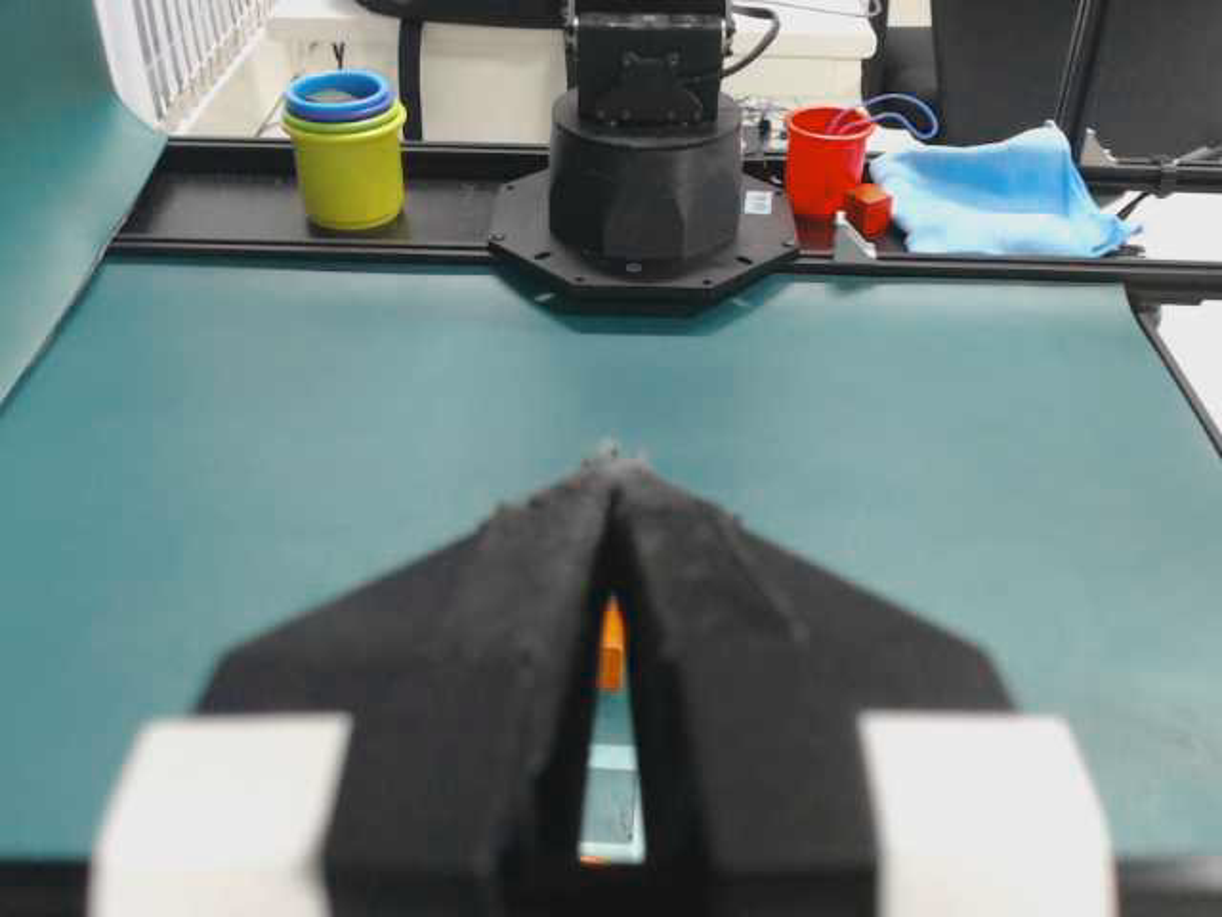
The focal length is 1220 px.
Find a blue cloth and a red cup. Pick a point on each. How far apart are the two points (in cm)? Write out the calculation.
Blue cloth: at (1003, 191), depth ≈ 91.1 cm
Red cup: at (825, 157), depth ≈ 87.4 cm
Offset in the image plane ≈ 14.2 cm
Depth offset = 91.1 − 87.4 = 3.7 cm
Total distance = √(offset in the image plane² + depth offset²) = √(14.2² + 3.7²) = 14.7 cm
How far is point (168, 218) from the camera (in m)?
0.893
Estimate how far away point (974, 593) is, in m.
0.109
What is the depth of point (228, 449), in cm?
63.2
